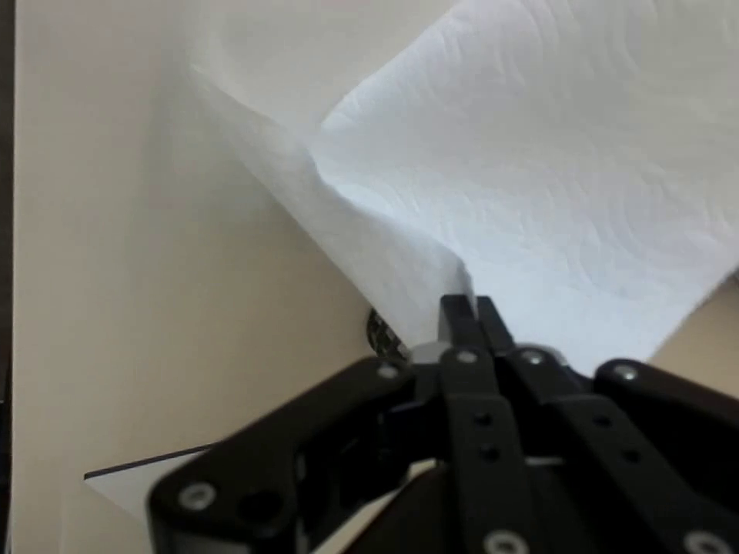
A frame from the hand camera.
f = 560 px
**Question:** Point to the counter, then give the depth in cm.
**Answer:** [173, 308], 35.0 centimeters

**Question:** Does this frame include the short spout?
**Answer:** No.

